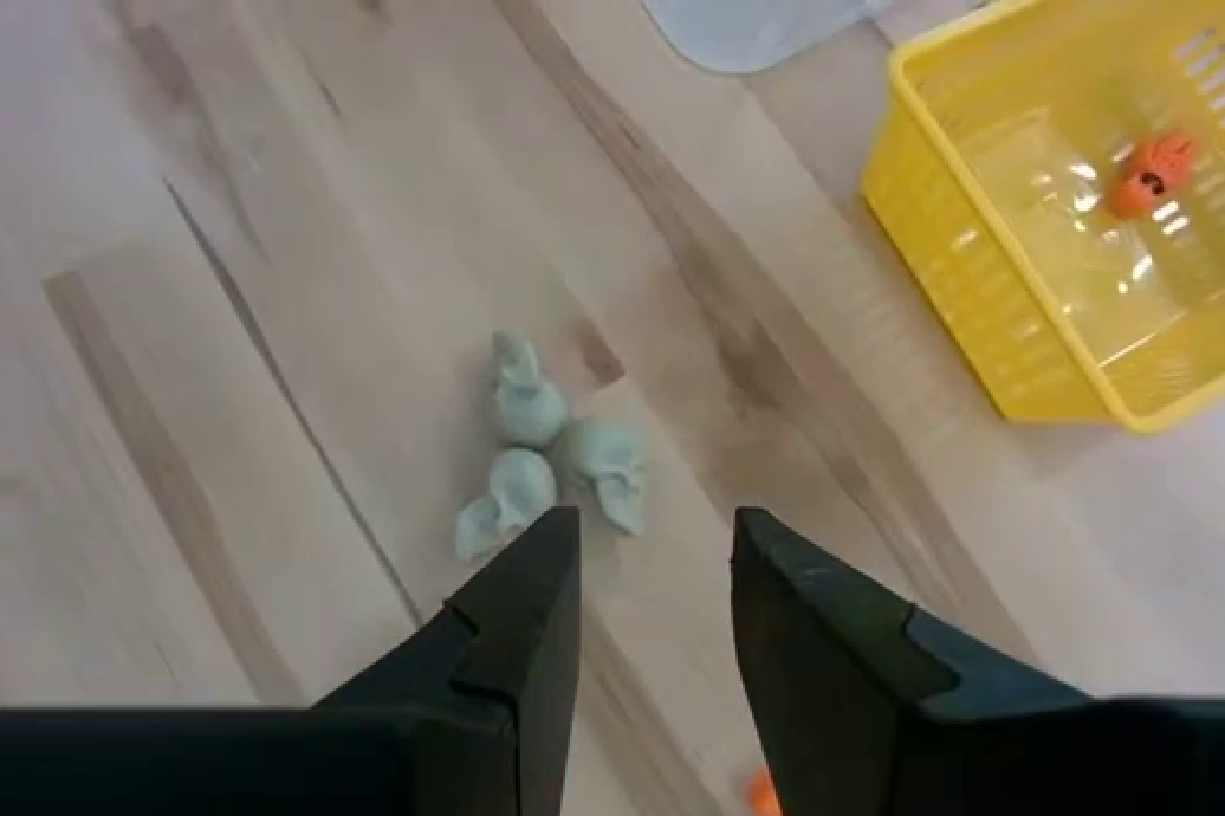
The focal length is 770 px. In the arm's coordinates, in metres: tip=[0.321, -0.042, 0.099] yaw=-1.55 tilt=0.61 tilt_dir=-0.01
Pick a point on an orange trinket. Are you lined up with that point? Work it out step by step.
Orange trinket: pixel (1155, 169)
Going straight down, the gripper lands at: (627, 584)
Error right in the image ~ 0.170 m
Error up in the image ~ 0.131 m
Image right, in the arm's axes = (cos(yaw), sin(yaw)) = (cos(-1.55), sin(-1.55)) = (0.021, -1.000)
Image up, in the arm's axes = (-sin(yaw), cos(yaw)) = (1.000, 0.021)
Move = error right * image right + error up * image up = 0.170 * (0.021, -1.000) + 0.131 * (1.000, 0.021) = (0.135, -0.167) m
Goal = tip + move = (0.321, -0.042) + (0.135, -0.167) = (0.456, -0.209) m
Distance to move = sqrt(0.135**2 + (-0.167)**2) = 0.215 m
Lined up (within 0.02 m)? 0.215 >= 0.02, so no
